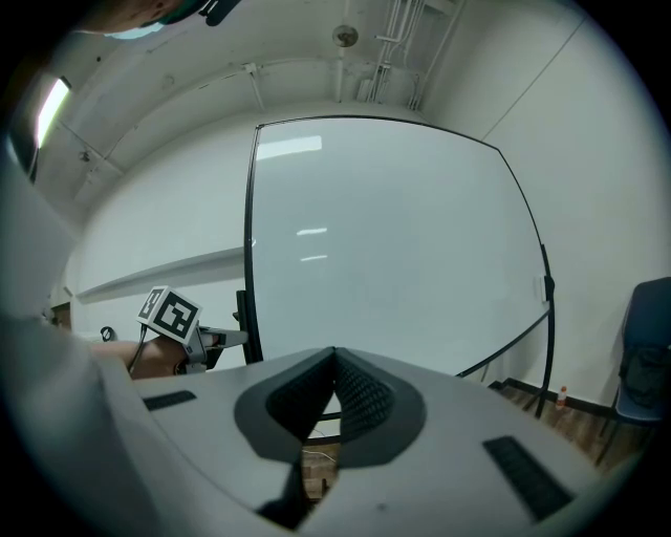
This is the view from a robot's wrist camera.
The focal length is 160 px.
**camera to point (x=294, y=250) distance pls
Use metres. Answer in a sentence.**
The range from the camera to point (x=294, y=250) is 0.328 metres.

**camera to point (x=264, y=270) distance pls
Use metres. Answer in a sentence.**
The range from the camera to point (x=264, y=270) is 0.318 metres.

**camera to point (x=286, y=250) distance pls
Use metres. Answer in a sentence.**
The range from the camera to point (x=286, y=250) is 0.327 metres.

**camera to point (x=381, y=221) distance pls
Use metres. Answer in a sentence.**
The range from the camera to point (x=381, y=221) is 0.351 metres.

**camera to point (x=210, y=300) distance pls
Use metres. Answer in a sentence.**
The range from the camera to point (x=210, y=300) is 0.932 metres.

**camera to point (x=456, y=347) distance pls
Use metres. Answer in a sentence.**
The range from the camera to point (x=456, y=347) is 0.321 metres.

